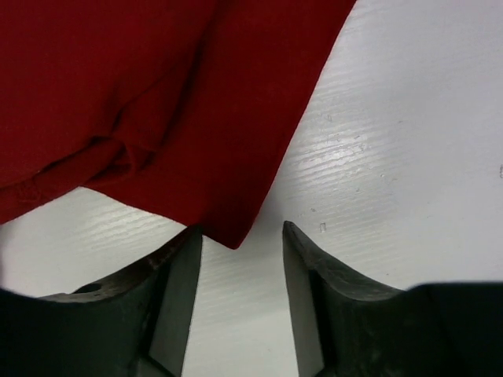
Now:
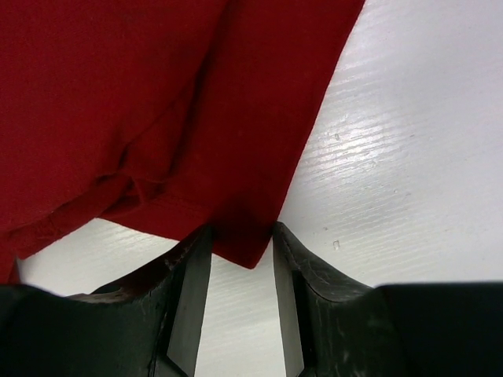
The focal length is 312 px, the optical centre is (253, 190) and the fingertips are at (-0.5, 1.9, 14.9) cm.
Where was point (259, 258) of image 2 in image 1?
[245, 237]
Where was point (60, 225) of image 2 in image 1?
[43, 189]
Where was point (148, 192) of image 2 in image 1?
[139, 160]
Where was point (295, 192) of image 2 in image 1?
[285, 171]
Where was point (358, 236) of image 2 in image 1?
[344, 219]
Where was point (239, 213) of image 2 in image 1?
[228, 189]
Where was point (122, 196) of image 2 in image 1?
[111, 164]
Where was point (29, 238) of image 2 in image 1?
[10, 200]
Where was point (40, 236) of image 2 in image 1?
[22, 199]
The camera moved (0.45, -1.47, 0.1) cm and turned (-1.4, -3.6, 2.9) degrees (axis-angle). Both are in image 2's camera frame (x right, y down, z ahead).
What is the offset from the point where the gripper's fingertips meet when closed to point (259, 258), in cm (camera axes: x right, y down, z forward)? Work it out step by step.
In image 1: (245, 237)
Lens distortion: small
With the camera's turn undone = (245, 237) rotated by (1.4, 3.6, -2.9) degrees = (267, 229)
Shift in y = 229 - 258 = -29 px
Pixels from centre = 229 - 190 = 39 px
Depth = (focal length * move down - pixels from centre * move ahead) / shift = (312 * (-1.47) - 39 * 0.1) / (-29) = (-458.64 - 3.9) / (-29) = -462.54 / (-29) = 15.9 cm
Right of the camera = (x - centre x) * depth / focal length = (259 - 253) * 15.9 / 312 = 0.3 cm
Down from the camera = (y - centre y) * depth / focal length = (258 - 190) * 15.9 / 312 = 3.5 cm
From the fingertips = (right, down, depth) - fingertips = (0.3, 3.5, 15.9) - (-0.5, 1.9, 14.9) = (0.8, 1.6, 1.0) cm
Would the fingertips close on that exact spot? no
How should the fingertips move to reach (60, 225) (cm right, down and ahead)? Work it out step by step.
In image 1: (43, 189)
Lens distortion: small
With the camera's turn undone = (43, 189) rotated by (1.4, 3.6, -2.9) degrees = (70, 191)
Shift in y = 191 - 225 = -34 px
Pixels from centre = 191 - 190 = 1 px
Depth = (focal length * move down - pixels from centre * move ahead) / shift = (312 * (-1.47) - 1 * 0.1) / (-34) = (-458.64 - 0.1) / (-34) = -458.74 / (-34) = 13.5 cm
Right of the camera = (x - centre x) * depth / focal length = (60 - 253) * 13.5 / 312 = -8.4 cm
Down from the camera = (y - centre y) * depth / focal length = (225 - 190) * 13.5 / 312 = 1.5 cm
From the fingertips = (right, down, depth) - fingertips = (-8.4, 1.5, 13.5) - (-0.5, 1.9, 14.9) = (-7.9, -0.4, -1.4) cm
Would the fingertips close on that exact spot? no
